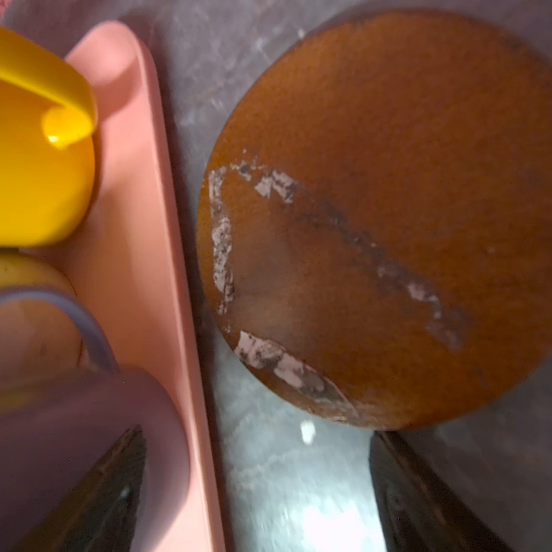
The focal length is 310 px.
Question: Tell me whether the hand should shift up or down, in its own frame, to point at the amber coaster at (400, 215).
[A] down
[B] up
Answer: B

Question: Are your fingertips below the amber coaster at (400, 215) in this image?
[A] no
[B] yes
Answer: B

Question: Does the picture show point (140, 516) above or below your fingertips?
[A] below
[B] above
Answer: A

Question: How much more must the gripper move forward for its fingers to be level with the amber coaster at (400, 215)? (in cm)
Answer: 1.5 centimeters

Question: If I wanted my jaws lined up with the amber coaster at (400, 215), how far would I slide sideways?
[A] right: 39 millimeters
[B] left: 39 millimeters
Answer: A

